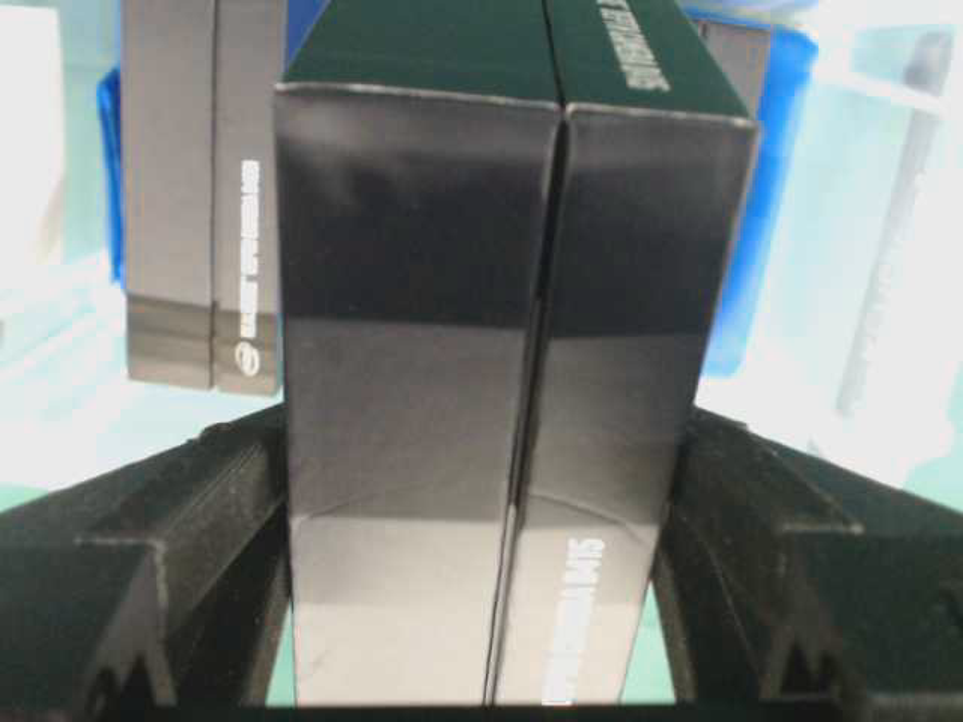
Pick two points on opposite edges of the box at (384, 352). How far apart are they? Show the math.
Physical size ≈ 2.8 cm
Endpoints: (285, 352), (527, 352)
Size in pixels = 527 - 285 = 242 px
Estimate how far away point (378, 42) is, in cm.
10.6
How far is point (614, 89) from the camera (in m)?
0.101
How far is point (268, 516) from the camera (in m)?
0.124
